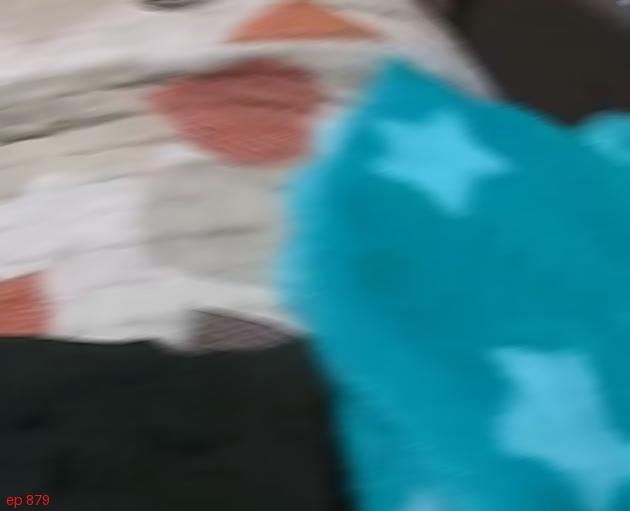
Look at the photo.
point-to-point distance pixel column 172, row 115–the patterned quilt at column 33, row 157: 84 mm
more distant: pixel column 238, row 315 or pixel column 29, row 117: pixel column 29, row 117
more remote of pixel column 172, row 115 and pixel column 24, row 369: pixel column 172, row 115
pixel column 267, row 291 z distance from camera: 251 mm
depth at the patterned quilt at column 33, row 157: 276 mm
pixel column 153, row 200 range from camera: 270 mm
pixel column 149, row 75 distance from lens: 313 mm
